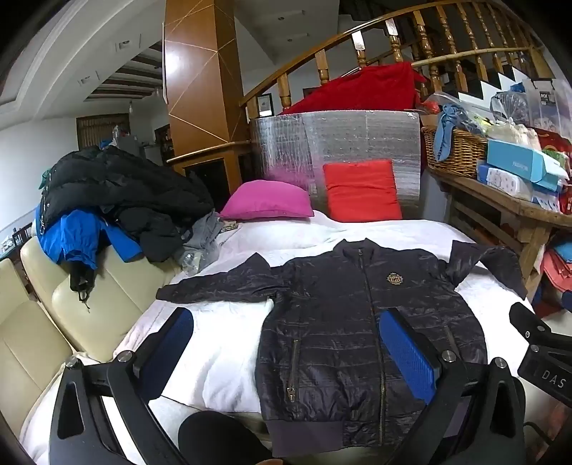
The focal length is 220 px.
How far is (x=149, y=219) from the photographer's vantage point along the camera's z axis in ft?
2.105

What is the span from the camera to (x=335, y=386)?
12.67 inches

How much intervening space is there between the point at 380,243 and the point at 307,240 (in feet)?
0.955

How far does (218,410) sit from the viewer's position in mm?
344

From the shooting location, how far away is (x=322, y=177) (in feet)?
4.143

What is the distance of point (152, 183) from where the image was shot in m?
0.679

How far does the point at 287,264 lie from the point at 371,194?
2.199 feet

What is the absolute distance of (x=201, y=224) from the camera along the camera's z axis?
0.877 m

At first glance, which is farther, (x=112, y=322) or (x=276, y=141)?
(x=276, y=141)

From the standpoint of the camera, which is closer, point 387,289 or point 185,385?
point 185,385

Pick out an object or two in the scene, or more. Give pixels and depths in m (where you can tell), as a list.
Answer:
- cream sofa [71,304]
- white bed [221,350]: 0.448 m
- red cushion [361,189]: 1.107 m
- dark navy quilted jacket [357,322]: 0.452 m
- pink cushion [266,200]: 0.904 m

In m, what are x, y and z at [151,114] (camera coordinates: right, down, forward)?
(-3.146, -3.070, 3.768)

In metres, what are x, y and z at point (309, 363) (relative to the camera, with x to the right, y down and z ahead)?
(0.045, 0.223, 0.376)

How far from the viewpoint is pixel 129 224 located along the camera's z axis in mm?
599

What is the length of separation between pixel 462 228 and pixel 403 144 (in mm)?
640

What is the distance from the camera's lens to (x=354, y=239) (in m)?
0.856

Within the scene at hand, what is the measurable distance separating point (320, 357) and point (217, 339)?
25.0cm

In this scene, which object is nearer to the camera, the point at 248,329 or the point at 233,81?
the point at 248,329
